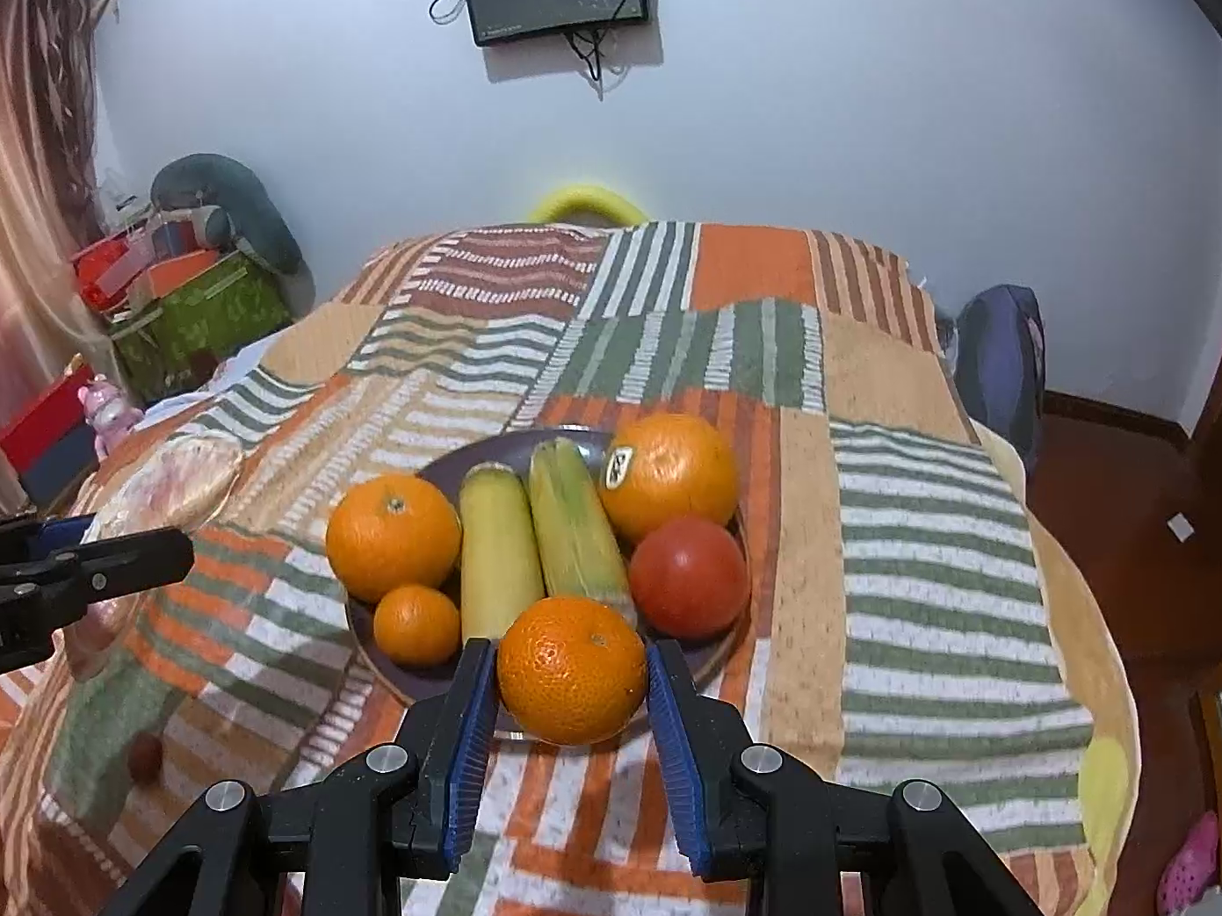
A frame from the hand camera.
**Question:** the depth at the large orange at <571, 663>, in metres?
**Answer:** 0.105 m.

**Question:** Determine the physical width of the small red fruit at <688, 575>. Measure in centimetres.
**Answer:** 4.7 cm.

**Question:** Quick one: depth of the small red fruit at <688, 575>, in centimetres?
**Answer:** 20.2 cm.

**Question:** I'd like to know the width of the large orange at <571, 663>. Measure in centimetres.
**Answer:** 3.1 cm.

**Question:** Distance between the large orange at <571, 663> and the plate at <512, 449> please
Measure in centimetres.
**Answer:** 22.3 cm.

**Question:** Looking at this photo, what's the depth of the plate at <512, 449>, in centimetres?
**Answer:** 31.4 cm.

